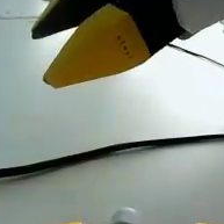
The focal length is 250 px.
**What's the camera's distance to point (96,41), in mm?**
Point (96,41) sits about 109 mm away.

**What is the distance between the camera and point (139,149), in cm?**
I'd estimate 23 cm.

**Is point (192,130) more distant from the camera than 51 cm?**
no

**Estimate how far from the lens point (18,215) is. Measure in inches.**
6 in from the camera.

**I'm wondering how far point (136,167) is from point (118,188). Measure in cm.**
I'd say 3 cm.

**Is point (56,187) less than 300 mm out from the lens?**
yes

